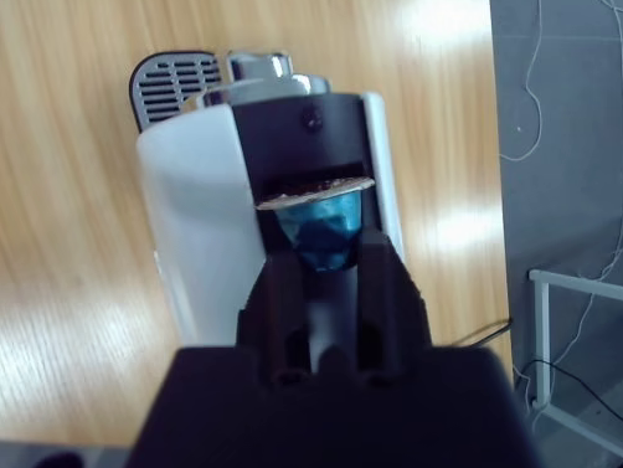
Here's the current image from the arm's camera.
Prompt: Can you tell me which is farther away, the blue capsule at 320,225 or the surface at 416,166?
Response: The surface at 416,166.

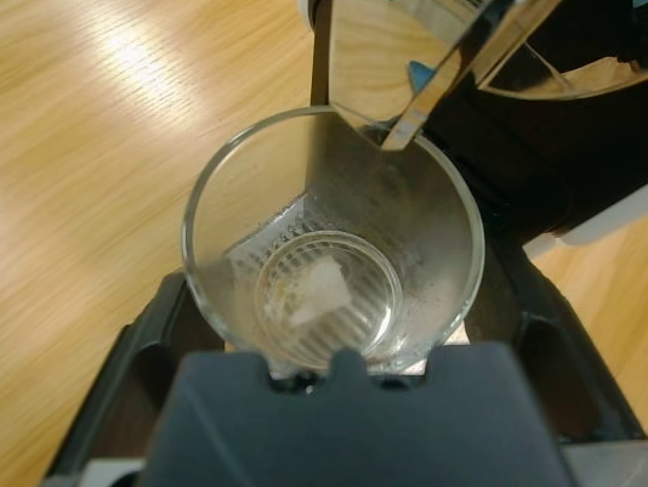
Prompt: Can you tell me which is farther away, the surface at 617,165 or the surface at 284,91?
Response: The surface at 284,91.

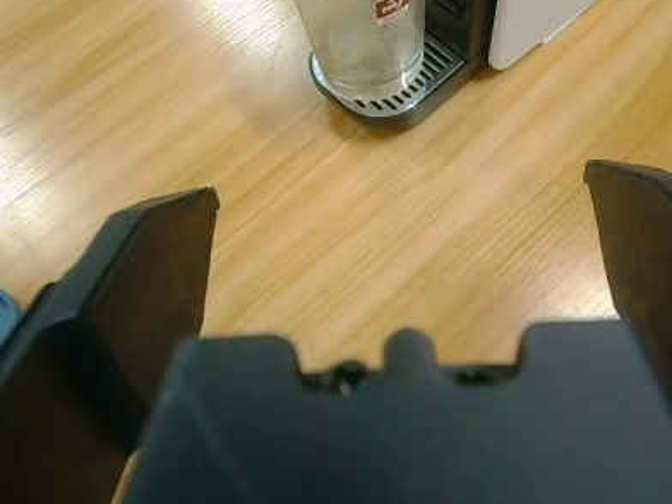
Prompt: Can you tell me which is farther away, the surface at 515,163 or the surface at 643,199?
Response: The surface at 515,163.

